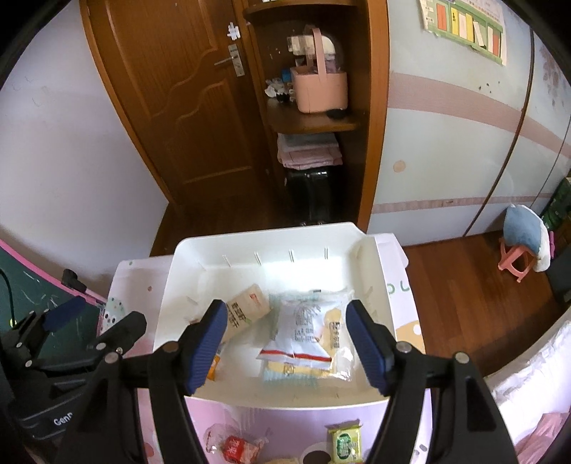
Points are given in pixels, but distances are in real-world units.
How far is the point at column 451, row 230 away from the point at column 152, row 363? 138.6 centimeters
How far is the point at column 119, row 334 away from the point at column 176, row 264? 24.2 centimeters
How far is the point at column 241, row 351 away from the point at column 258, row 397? 8.1 centimeters
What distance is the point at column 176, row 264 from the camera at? 32.4 centimeters
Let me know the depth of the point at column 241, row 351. 30.6 centimeters
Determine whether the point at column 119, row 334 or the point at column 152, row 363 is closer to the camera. the point at column 152, row 363
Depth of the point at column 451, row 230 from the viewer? 99.9 centimeters
